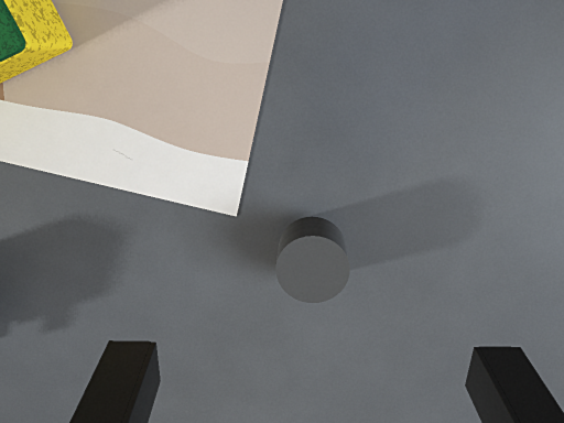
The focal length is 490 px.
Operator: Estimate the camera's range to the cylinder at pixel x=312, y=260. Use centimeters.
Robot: 19 centimeters
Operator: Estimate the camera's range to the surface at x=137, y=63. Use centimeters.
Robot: 19 centimeters
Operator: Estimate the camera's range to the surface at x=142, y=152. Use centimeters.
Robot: 21 centimeters
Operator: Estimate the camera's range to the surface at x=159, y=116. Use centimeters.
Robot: 20 centimeters
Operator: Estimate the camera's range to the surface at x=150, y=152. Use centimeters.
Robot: 21 centimeters
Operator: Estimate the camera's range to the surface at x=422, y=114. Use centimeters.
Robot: 20 centimeters
